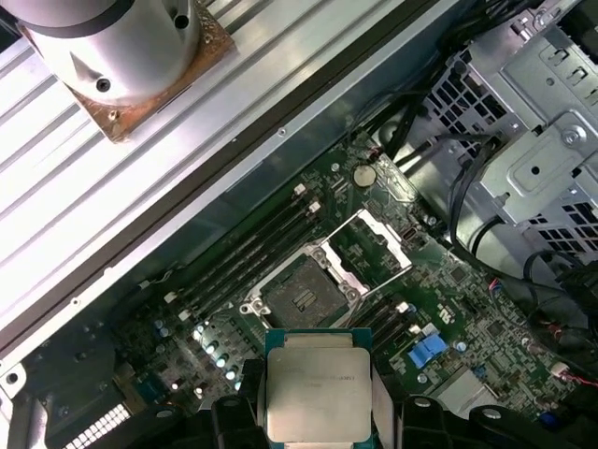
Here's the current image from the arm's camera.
which one closer to camera, the point at (173,195) or the point at (326,263)?
the point at (173,195)

How far does the point at (441,92) lie from the point of view of this shot?
12.6 in

How much further from the camera does the point at (290,317) appear to be than the point at (502,135)?
1.7 in

